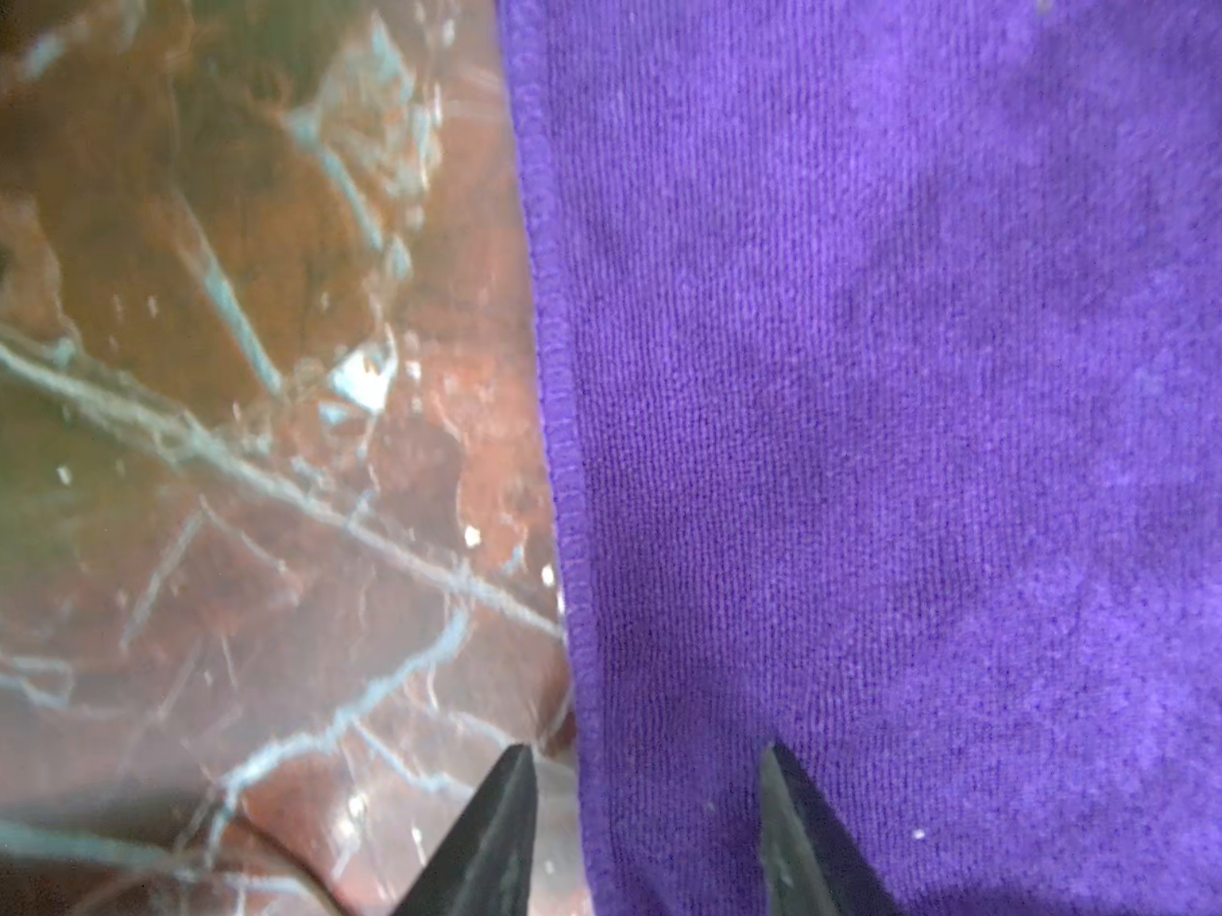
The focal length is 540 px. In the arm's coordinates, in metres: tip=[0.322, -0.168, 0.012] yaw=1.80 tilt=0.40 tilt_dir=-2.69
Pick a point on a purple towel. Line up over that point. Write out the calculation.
Purple towel: pixel (976, 276)
Where the gripper would land: (646, 766)
Offset right in the picture ≈ 0.054 m
Offset up in the picture ≈ 0.080 m
Picture right, in the arm's axes = (cos(yaw), sin(yaw)) = (cos(1.80), sin(1.80)) = (-0.227, 0.974)
Picture up, in the arm's axes = (-sin(yaw), cos(yaw)) = (-0.974, -0.227)
Move = offset right * picture right + offset up * picture up = 0.054 * (-0.227, 0.974) + 0.080 * (-0.974, -0.227) = (-0.090, 0.034) m
Target = tip + move = (0.322, -0.168) + (-0.090, 0.034) = (0.232, -0.134) m
Distance to move = sqrt((-0.090)^2 + 0.034^2) = 0.096 m
Lined up before moving (within 0.02 m)? 0.096 >= 0.02, so no
